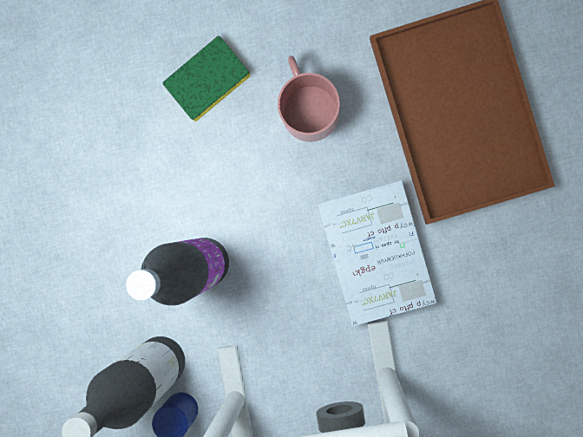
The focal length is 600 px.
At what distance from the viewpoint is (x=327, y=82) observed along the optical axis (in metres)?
0.825

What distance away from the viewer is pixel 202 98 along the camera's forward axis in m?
0.885

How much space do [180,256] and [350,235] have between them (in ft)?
0.902

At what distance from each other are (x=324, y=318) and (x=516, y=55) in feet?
1.587

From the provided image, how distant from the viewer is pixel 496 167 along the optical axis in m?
0.877

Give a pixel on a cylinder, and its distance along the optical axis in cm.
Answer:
(175, 415), 84.5 cm

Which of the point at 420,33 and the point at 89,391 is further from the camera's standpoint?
the point at 420,33

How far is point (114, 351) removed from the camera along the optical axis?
92.0 cm

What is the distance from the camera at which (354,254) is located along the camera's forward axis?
0.871 metres

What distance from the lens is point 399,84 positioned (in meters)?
0.886

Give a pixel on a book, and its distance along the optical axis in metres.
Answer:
(376, 253), 0.869 metres

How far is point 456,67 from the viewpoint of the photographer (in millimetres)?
880

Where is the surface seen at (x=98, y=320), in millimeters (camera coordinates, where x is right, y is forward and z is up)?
(-295, 922, -156)

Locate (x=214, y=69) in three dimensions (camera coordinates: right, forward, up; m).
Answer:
(-0.113, 0.884, 0.219)

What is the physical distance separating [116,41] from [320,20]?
0.312 m

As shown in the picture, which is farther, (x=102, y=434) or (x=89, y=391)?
(x=102, y=434)

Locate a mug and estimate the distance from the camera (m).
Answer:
(308,105), 0.894 m

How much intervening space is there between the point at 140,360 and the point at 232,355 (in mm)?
163

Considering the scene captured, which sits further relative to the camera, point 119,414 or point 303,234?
point 303,234

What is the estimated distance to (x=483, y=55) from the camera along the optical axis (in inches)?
34.54
